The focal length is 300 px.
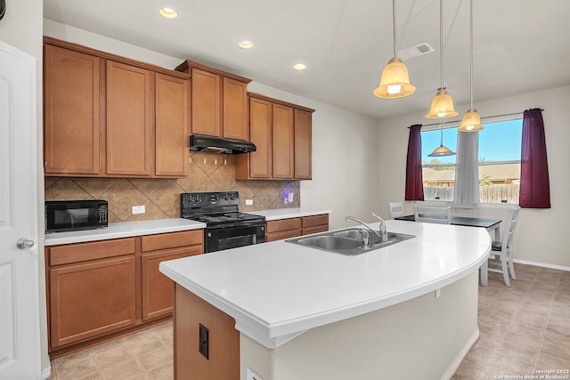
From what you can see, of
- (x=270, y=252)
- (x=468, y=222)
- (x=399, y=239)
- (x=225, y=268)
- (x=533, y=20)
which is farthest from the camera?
(x=468, y=222)

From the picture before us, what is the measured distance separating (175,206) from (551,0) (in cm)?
380

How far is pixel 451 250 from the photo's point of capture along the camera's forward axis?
168 centimetres

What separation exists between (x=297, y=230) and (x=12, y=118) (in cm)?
289

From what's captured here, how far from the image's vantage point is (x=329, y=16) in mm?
2504

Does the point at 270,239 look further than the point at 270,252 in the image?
Yes

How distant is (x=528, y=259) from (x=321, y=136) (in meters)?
3.80

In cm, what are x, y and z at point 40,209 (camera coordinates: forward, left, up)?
(193, 159, -13)

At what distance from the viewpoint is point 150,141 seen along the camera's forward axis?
111 inches

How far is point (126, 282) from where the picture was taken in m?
2.46

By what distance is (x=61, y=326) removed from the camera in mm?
2158

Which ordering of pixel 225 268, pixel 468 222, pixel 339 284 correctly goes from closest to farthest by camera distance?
1. pixel 339 284
2. pixel 225 268
3. pixel 468 222

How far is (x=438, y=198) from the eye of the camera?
5578 mm

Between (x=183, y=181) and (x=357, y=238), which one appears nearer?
(x=357, y=238)

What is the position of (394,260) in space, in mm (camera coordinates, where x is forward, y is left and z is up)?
(1468, -540, -348)

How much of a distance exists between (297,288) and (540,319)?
305 cm

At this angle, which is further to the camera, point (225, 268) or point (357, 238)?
point (357, 238)

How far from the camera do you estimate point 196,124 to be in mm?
3113

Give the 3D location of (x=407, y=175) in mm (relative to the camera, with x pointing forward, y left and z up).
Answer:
(5844, -2413, 281)

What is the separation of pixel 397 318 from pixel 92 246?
2.19 meters

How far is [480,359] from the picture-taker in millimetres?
2164

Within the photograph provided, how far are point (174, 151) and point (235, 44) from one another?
1.24m

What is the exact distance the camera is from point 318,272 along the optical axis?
1280 millimetres
